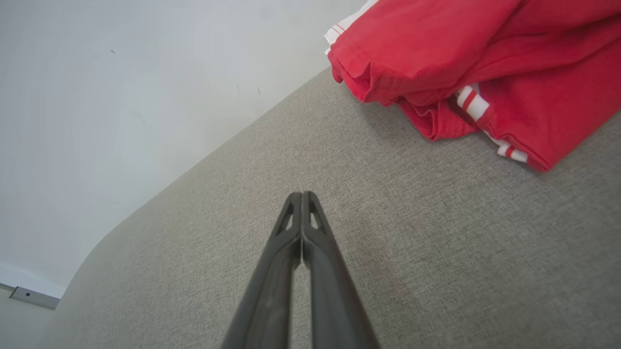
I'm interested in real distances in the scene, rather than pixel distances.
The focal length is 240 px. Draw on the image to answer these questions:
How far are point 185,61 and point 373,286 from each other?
537 millimetres

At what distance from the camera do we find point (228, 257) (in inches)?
8.10

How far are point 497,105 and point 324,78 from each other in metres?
0.248

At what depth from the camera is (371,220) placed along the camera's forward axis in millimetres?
155

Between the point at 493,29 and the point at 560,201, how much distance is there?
9.0 centimetres

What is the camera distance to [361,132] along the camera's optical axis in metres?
0.208

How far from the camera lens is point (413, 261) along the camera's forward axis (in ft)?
0.424

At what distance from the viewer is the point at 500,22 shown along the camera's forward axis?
115mm

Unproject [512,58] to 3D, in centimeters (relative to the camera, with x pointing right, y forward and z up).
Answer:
(10.8, 12.4, 6.2)

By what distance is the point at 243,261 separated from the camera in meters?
0.194

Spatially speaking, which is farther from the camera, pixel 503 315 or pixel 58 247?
pixel 58 247

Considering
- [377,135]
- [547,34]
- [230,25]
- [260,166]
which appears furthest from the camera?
[230,25]

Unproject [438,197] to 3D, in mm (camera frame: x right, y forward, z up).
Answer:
(76, 141, -14)

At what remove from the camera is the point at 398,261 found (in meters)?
0.133

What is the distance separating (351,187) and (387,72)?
0.084m

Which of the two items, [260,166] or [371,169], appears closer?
[371,169]

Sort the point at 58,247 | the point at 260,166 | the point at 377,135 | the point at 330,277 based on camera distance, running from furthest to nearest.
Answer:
1. the point at 58,247
2. the point at 260,166
3. the point at 377,135
4. the point at 330,277

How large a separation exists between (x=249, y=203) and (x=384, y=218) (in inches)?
5.37

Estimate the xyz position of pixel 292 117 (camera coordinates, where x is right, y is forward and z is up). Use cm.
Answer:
(-2.3, 30.5, 7.1)

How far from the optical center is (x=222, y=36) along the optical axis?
46.2 centimetres

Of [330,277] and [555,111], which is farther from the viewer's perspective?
[555,111]

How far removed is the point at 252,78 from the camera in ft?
1.697

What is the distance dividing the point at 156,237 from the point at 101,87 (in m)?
0.400
